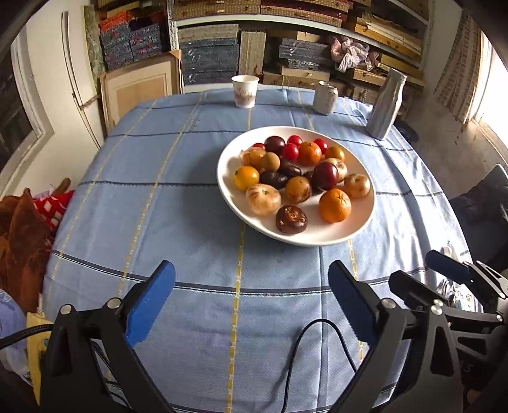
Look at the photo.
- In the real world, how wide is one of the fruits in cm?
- A gripper closing on one of the fruits needs an opening of about 3.7 cm.
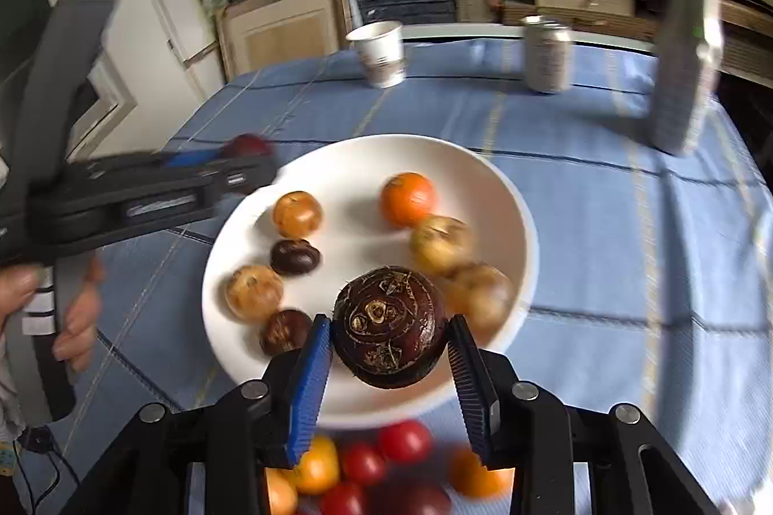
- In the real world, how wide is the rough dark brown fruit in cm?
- A gripper closing on the rough dark brown fruit needs an opening of about 3.8 cm.
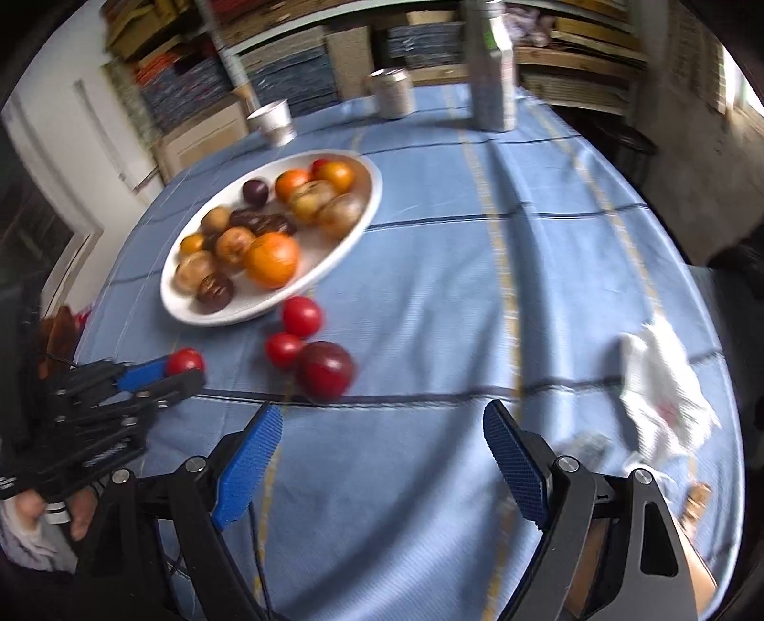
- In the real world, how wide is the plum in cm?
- A gripper closing on the plum needs an opening of about 3.7 cm.
